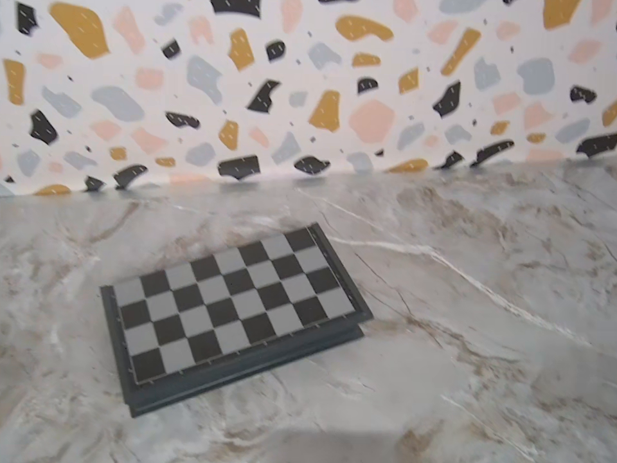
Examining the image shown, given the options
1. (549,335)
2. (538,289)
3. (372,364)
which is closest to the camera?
(372,364)

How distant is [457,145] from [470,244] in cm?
15.4

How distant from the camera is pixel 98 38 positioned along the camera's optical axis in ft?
1.438

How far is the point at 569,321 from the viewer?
1.685 feet

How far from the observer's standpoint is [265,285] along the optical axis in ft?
1.436

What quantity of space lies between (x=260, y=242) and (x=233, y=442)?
0.195 meters

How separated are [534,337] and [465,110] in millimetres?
277

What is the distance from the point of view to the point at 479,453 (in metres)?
0.405

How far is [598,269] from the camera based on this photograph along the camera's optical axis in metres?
0.565

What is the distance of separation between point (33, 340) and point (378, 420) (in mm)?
354

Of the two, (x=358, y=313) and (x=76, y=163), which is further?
(x=76, y=163)

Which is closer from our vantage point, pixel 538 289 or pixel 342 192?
pixel 538 289

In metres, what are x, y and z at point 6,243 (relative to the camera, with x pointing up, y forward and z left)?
(-0.011, 0.462, 0.365)

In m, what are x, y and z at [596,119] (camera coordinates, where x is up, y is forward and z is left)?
(0.128, 0.676, -0.360)

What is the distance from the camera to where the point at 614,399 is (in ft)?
1.516

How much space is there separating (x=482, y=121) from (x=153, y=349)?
0.502m

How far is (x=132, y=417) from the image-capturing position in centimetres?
36.4

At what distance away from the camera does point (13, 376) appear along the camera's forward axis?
0.367 meters

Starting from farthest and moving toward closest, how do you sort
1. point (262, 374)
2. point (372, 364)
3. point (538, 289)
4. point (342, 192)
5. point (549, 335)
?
point (342, 192) > point (538, 289) > point (549, 335) > point (372, 364) > point (262, 374)

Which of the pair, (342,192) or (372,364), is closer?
(372,364)

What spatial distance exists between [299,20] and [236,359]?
0.333 m

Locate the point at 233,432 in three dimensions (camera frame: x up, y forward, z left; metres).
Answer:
(-0.173, 0.374, 0.069)

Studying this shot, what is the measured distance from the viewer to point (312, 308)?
429 mm
